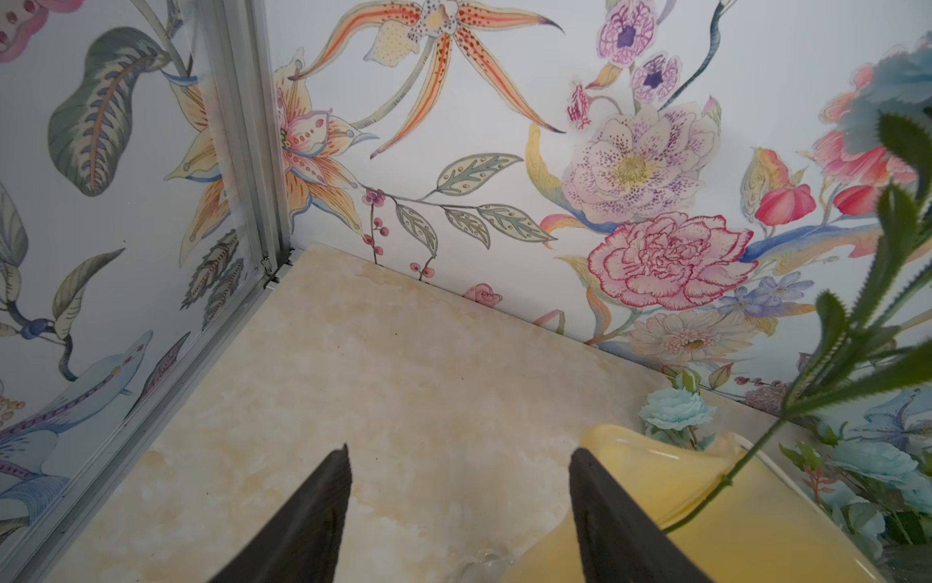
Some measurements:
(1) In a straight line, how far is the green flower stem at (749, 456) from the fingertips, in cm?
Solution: 13.0
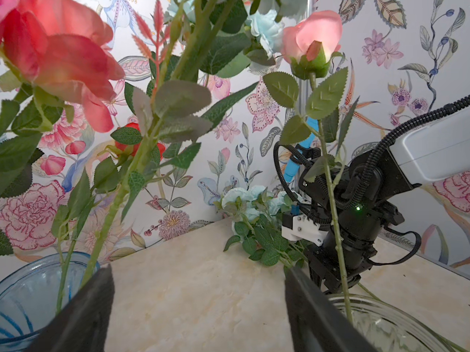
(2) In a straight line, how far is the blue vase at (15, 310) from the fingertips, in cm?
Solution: 24.1
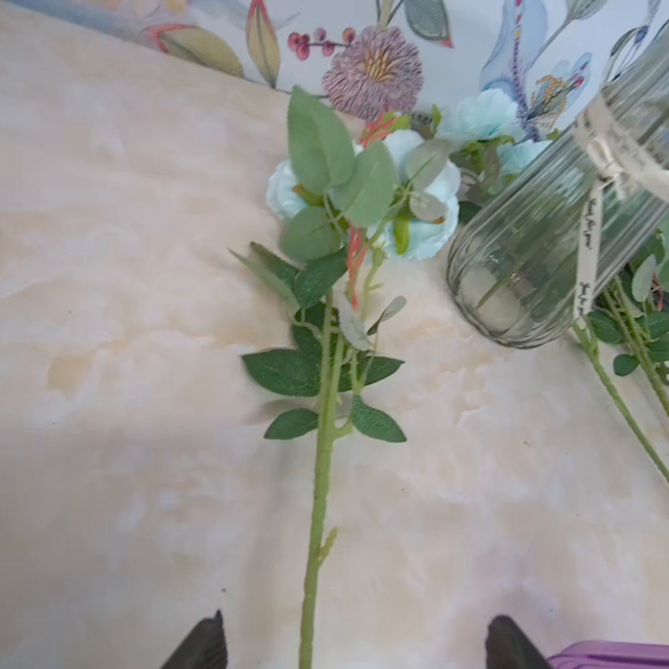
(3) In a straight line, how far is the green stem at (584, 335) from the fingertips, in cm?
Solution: 33.7
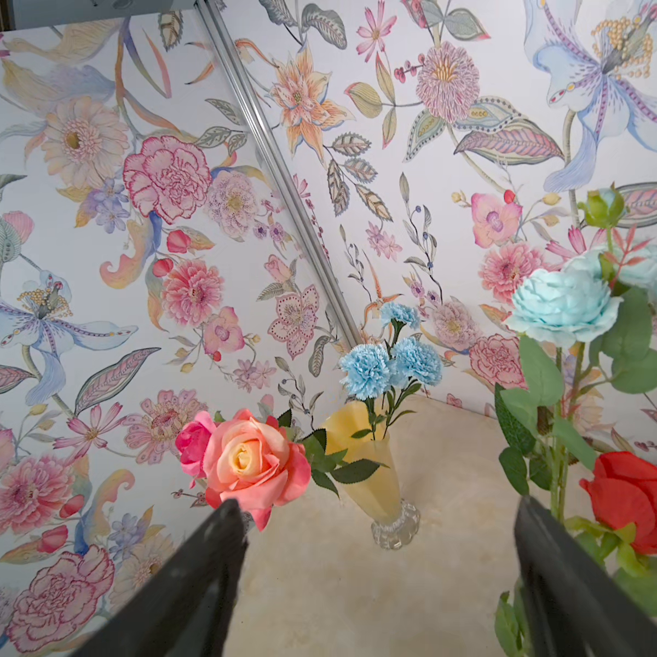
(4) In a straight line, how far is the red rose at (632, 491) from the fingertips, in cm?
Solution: 26.4
